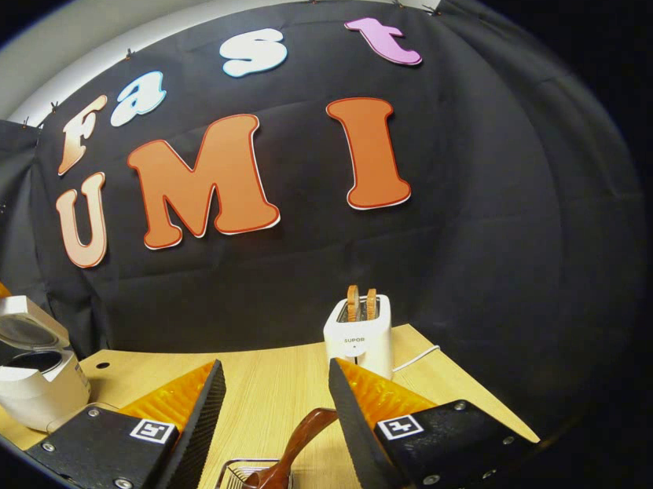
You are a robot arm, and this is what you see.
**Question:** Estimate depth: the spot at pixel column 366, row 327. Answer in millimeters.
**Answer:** 403 millimeters.

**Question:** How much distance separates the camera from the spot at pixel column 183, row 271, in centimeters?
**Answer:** 55.2 centimeters.

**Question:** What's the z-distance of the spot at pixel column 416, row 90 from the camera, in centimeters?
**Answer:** 51.8 centimeters.

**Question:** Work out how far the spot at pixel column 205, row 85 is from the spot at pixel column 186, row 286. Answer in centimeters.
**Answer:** 61.8 centimeters.

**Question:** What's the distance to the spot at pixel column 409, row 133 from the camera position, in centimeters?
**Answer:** 53.8 centimeters.

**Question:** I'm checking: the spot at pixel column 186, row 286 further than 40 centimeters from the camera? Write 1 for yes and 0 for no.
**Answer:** 1

